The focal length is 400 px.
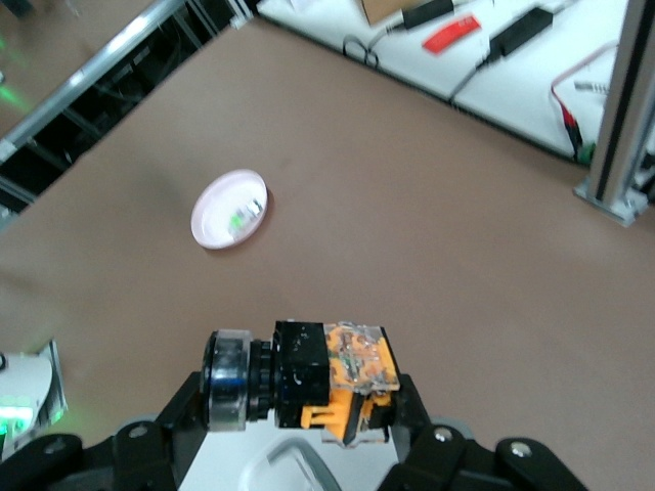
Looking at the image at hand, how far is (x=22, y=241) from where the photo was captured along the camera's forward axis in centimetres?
110.0

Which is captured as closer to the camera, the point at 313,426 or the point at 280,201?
the point at 313,426

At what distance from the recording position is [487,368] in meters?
0.50

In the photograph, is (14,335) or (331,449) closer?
(331,449)

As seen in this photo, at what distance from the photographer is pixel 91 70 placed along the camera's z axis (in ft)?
5.13

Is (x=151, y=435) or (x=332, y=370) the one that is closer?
(x=151, y=435)

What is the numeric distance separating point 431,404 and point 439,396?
1.5cm

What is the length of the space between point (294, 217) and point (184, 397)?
0.62m

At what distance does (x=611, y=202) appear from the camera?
518 millimetres

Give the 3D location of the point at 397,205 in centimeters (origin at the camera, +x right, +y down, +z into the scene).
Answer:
(11.4, -7.1, 66.8)

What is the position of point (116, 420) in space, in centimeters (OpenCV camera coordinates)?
(-37.3, 30.4, 68.5)

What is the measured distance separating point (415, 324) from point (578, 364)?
0.662 feet

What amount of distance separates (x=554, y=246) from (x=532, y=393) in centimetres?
19.9

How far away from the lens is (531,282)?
1.735 feet

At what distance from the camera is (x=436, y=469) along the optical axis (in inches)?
3.75

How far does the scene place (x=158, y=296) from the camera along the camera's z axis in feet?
2.59

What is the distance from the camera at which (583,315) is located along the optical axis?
1.602 ft

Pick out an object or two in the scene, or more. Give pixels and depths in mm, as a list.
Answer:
- switch [333,384]: 136 mm
